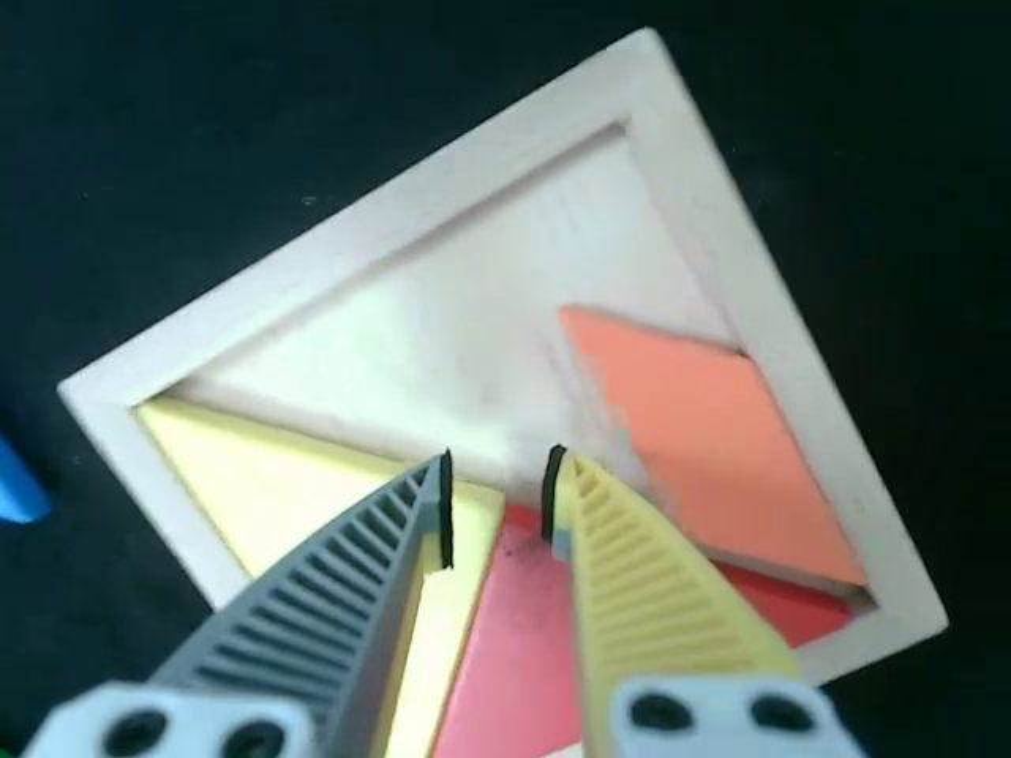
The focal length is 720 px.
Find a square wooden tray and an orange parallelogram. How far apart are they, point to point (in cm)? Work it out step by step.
Square wooden tray: at (773, 332), depth ≈ 12.7 cm
Orange parallelogram: at (697, 444), depth ≈ 13.2 cm
Gap across the image ≈ 2.4 cm
Depth gap = 13.2 - 12.7 = 0.5 cm
Total distance = sqrt(gap across the image^2 + depth gap^2) = sqrt(2.4^2 + 0.5^2) = 2.5 cm
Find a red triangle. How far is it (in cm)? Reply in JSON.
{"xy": [506, 664], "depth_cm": 13.9}
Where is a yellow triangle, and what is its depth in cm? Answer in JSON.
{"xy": [300, 488], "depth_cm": 13.5}
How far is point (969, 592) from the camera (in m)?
0.139
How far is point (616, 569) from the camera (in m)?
0.098
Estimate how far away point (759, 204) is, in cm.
12.7
